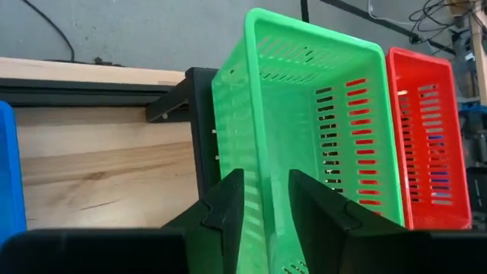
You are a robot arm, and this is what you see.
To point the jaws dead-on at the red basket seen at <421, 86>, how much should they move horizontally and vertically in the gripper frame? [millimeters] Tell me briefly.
Move 164 mm right and 22 mm up.

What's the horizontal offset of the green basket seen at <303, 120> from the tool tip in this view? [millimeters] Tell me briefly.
From here, 36 mm right.

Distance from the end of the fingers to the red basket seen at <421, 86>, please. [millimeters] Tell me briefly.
223 mm, roughly.

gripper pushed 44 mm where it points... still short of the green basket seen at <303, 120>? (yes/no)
yes

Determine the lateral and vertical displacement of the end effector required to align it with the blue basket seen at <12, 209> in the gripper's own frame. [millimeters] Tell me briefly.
Shift it 160 mm left and 40 mm down.

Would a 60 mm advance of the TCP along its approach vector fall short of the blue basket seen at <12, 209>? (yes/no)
no

